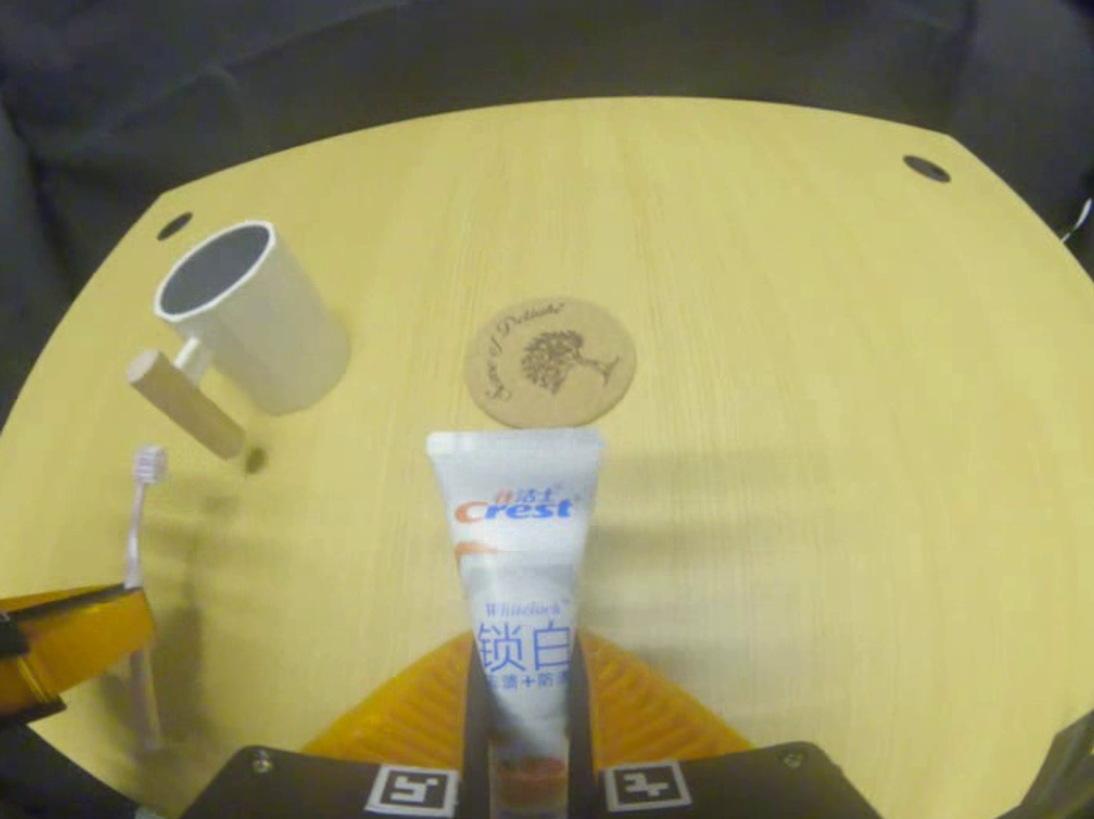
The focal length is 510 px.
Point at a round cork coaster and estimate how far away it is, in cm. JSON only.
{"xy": [554, 346], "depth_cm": 26.9}
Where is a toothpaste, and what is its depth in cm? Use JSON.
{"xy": [518, 477], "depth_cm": 12.0}
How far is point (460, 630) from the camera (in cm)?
19.7
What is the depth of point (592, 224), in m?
0.334
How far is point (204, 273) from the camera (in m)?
0.223
